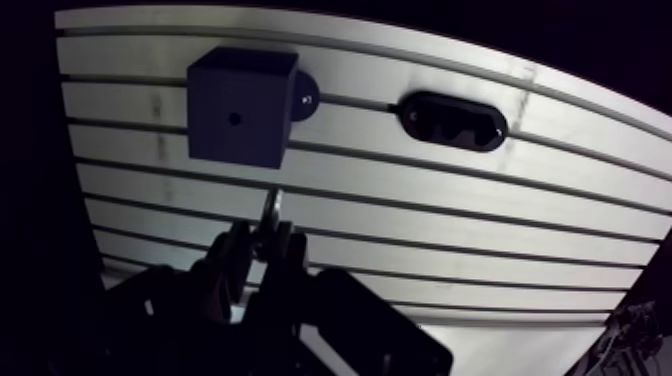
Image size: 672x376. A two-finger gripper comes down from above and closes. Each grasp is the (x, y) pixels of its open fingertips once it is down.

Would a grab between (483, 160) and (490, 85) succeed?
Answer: Yes

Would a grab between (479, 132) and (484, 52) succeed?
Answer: No

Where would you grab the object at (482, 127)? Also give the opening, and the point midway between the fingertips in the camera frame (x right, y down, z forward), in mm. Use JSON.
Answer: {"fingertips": [[449, 150], [458, 91]], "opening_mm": 58, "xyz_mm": [109, -69, 327]}

